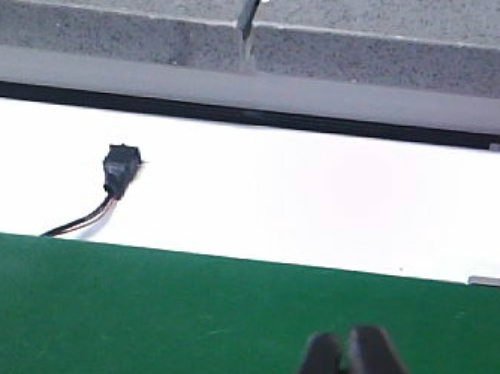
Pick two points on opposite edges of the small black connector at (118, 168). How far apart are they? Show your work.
Actual span ≈ 3.4 cm
Opposite edges: (106, 191), (130, 147)
Span in the image = √((130 − 106)² + (191 − 147)²) = 50 px
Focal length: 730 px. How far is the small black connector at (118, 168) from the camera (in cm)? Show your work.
Depth = focal length × actual span / span in the image = 730 × 3.4 / 50 = 49.6 cm
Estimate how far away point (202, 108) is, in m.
0.548
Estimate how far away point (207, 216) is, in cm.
47.8
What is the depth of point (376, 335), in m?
0.110
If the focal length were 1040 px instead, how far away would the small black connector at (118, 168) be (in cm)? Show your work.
Depth = focal length × actual span / span in the image = 1040 × 3.4 / 50 = 70.7 cm
